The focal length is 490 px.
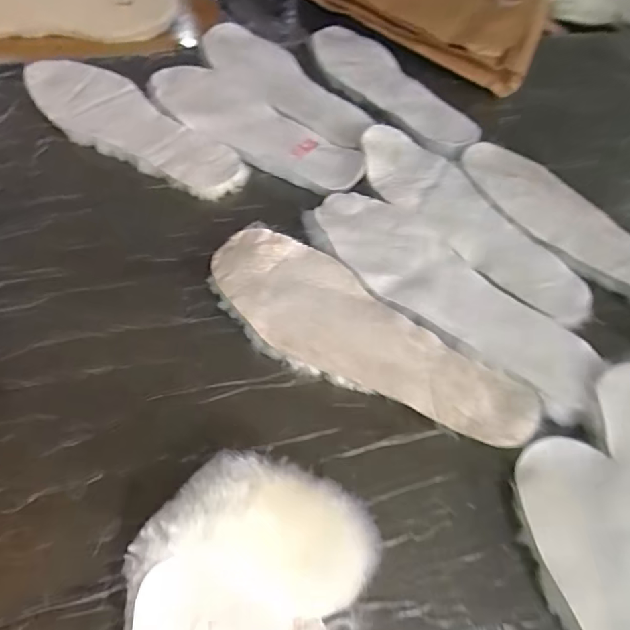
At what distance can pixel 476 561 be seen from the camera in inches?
10.98

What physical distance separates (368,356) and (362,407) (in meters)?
0.04

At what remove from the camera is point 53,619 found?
24.3 centimetres

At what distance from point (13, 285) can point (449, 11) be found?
58.9cm

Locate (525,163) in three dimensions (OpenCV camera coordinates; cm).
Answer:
(21.1, -15.2, 48.8)

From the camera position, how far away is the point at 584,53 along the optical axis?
65.3cm

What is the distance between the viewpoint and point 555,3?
2.450 feet

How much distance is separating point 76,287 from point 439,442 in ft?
0.95

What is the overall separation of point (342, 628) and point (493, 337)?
21.5 cm

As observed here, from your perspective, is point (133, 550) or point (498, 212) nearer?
point (133, 550)

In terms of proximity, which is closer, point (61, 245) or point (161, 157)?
point (61, 245)

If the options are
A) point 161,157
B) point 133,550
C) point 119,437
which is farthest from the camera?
point 161,157

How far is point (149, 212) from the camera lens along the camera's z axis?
0.43 metres

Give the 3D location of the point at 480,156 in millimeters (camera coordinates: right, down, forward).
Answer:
(166, -159, 488)

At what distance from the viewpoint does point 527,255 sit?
0.41 m

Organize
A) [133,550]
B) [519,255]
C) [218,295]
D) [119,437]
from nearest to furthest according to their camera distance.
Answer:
[133,550] → [119,437] → [218,295] → [519,255]

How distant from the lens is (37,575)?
252mm

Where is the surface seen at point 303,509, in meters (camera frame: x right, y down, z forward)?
(-0.006, 0.103, 0.259)

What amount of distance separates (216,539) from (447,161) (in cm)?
40.3

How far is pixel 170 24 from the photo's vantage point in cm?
61.9

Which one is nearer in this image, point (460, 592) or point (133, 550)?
point (133, 550)

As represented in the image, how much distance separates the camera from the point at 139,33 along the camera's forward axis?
623 mm

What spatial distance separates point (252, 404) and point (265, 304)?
0.07 m
